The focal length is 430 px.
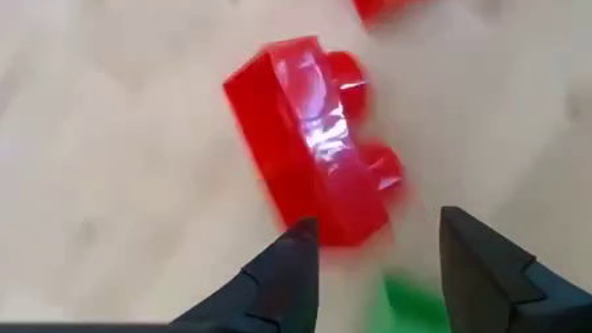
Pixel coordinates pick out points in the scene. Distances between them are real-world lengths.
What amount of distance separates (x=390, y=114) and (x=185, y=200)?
0.266ft

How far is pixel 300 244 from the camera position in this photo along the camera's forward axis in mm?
83

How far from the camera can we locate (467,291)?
0.078 metres

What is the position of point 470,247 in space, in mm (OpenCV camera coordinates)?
(32, 15, 77)

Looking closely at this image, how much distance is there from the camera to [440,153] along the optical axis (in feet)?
0.501

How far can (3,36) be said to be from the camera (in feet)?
0.518

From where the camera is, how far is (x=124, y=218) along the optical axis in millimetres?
163

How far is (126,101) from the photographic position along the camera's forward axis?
0.158m

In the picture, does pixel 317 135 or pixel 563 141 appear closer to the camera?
pixel 317 135

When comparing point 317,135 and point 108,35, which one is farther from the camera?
point 108,35

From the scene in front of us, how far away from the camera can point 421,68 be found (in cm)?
15.0

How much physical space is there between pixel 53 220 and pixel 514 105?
174mm

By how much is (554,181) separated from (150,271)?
0.153 meters

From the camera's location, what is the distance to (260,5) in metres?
0.151

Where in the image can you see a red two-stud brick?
[309,135]

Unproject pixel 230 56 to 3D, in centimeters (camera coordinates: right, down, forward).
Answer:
(-2.3, -3.9, 15.4)

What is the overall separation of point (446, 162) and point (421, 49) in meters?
0.041

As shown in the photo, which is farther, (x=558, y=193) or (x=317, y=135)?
(x=558, y=193)
